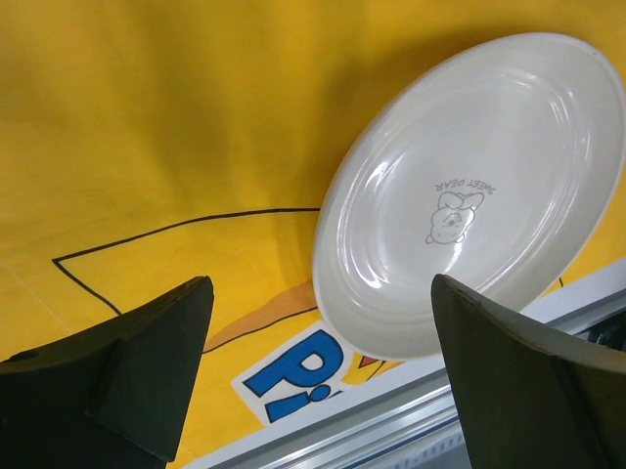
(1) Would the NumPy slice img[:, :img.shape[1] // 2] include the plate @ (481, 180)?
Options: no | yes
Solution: no
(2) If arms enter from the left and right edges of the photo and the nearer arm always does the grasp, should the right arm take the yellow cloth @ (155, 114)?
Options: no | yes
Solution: no
